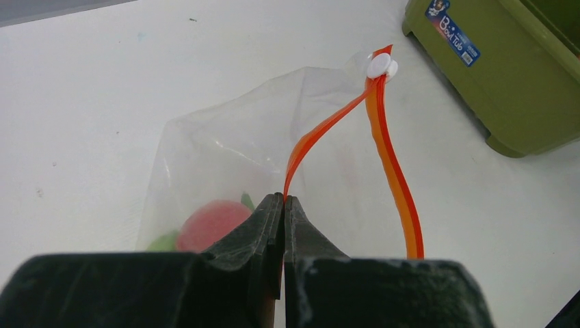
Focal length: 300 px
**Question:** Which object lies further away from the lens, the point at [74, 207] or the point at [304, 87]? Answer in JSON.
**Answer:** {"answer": "point at [304, 87]"}

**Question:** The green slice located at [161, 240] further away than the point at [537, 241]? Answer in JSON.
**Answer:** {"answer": false}

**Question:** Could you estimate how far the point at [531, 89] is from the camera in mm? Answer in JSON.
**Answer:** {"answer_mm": 372}

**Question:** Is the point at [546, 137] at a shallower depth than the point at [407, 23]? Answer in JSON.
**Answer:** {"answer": true}

